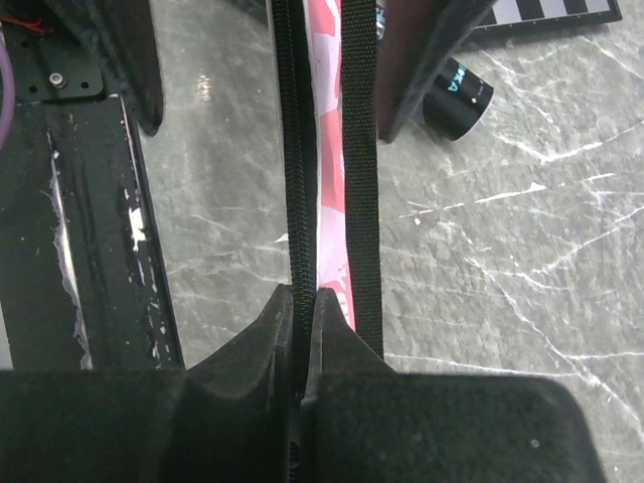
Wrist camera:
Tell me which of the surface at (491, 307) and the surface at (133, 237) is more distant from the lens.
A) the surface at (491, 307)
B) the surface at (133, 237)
A
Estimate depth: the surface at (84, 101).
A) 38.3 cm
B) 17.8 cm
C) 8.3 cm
A
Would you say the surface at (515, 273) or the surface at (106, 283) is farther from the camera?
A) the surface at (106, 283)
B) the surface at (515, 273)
B
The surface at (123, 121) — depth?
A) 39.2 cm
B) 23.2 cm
A
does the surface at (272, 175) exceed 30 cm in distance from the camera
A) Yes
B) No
A
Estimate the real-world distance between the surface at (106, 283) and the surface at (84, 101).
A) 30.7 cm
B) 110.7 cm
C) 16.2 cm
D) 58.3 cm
C
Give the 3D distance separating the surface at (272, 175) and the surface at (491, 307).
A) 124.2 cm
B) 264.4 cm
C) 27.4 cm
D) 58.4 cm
C
